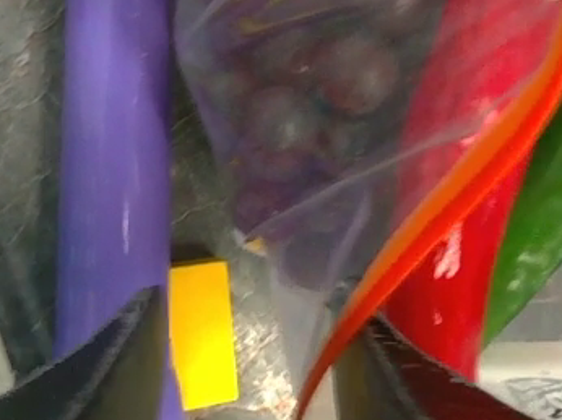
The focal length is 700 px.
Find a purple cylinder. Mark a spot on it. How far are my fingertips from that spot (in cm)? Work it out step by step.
Where the fingertips would meet: at (248, 304), depth ~ 14.9 cm
Purple cylinder: at (116, 125), depth ~ 20.7 cm
Ahead = object depth - fingertip depth = 20.7 - 14.9 = 5.8 cm
Right of the fingertips ~ -4.0 cm
Down from the fingertips ~ -4.5 cm
Total distance = sqrt(ahead**2 + right**2 + down**2) = sqrt(5.8**2 + (-4.0)**2 + (-4.5)**2) = 8.4 cm
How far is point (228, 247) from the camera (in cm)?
25.4
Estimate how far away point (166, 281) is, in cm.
22.1
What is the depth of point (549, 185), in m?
0.183
